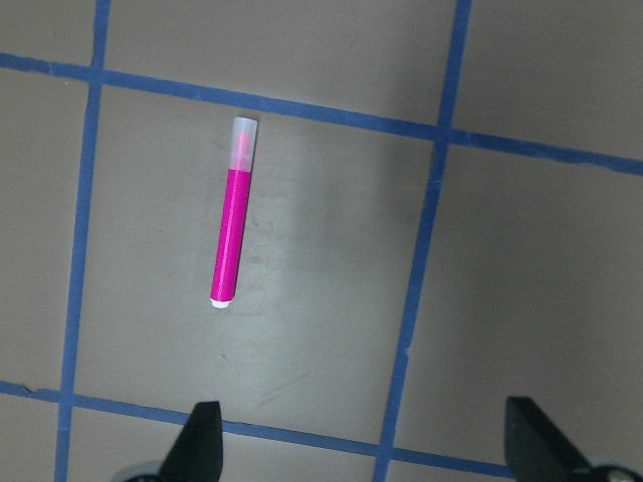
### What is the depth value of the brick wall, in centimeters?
I don't see any brick wall in this image.

### For this image, determine the depth of the pen. Use centimeters.
32.7 centimetres

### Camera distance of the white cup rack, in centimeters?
I can't answer that: there isn't a white cup rack in the photo.

